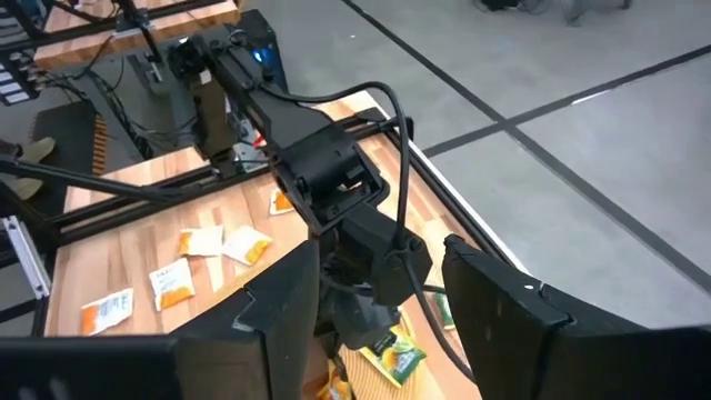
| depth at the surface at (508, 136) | 2.12 meters. |
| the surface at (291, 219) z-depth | 0.71 meters. |
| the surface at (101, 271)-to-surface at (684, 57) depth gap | 1.84 meters. |
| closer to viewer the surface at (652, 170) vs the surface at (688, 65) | The surface at (652, 170). |
